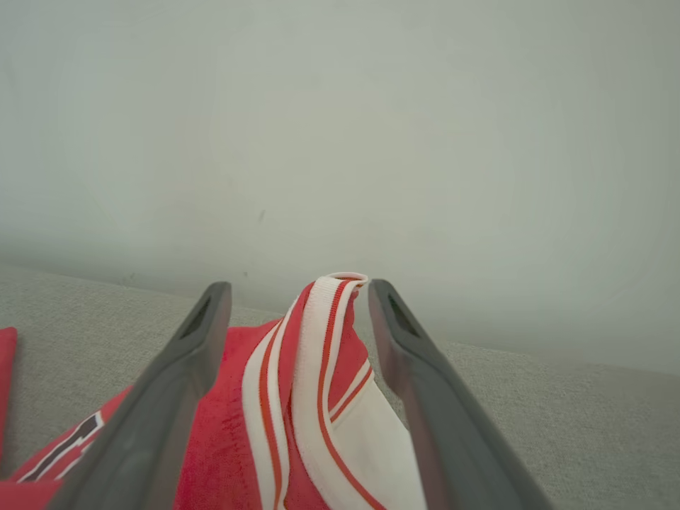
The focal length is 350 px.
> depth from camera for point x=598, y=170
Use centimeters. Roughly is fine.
33
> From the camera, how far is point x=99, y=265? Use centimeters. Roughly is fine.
48
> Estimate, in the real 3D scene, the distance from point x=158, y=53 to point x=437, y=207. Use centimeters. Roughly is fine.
31
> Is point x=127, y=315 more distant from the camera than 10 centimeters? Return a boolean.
True
